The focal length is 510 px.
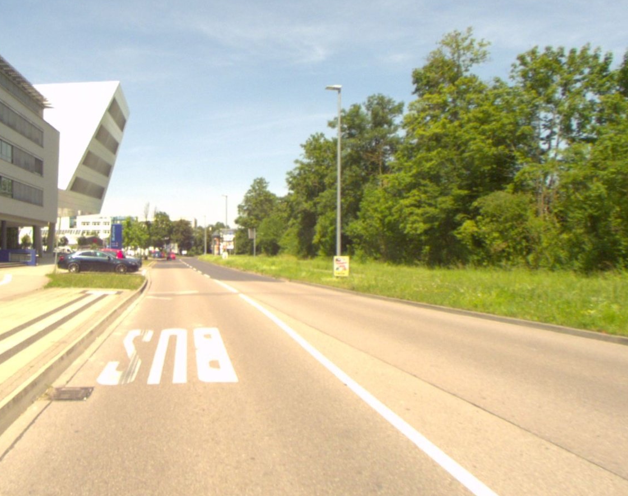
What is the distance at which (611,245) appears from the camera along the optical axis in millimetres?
25436

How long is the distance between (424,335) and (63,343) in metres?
7.04

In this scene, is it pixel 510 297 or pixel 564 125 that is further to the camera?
pixel 564 125

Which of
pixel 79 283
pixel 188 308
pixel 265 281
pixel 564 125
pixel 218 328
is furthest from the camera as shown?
pixel 564 125

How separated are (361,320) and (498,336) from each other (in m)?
2.80

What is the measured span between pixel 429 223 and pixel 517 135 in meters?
7.82

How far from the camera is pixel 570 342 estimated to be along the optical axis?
10997mm

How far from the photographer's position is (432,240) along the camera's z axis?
40.3 metres

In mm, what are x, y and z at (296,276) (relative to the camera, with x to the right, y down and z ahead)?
(-1161, 1499, 27322)

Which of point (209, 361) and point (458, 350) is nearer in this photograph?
point (209, 361)

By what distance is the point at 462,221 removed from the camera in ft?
119

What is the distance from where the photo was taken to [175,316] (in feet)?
40.1

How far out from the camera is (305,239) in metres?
73.3

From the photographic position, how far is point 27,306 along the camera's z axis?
11499 mm

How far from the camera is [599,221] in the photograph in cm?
2728

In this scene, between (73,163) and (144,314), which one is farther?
(73,163)

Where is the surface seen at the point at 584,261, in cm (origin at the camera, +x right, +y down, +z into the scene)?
(1160, 68, 2741)

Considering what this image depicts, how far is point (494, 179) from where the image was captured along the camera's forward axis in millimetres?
35267

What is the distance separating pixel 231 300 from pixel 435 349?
8.16 m

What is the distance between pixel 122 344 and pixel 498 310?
9066mm

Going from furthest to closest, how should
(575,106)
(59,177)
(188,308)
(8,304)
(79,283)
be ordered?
1. (59,177)
2. (575,106)
3. (79,283)
4. (188,308)
5. (8,304)

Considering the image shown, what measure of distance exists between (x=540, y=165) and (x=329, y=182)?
33769mm

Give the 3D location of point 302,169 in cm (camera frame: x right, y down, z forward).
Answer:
(-210, -990, 6690)
